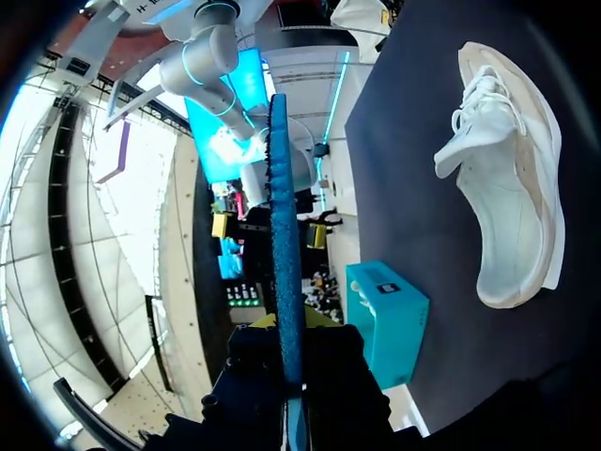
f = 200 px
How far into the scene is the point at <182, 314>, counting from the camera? 187.6 inches
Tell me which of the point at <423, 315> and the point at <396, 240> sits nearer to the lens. the point at <423, 315>
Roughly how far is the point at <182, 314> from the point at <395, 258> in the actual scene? 239.9 inches
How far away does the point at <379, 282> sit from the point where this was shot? 20.2 inches
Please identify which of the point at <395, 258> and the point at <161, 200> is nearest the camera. the point at <395, 258>
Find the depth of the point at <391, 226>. 22.7 inches
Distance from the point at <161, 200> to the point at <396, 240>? 232.0 inches
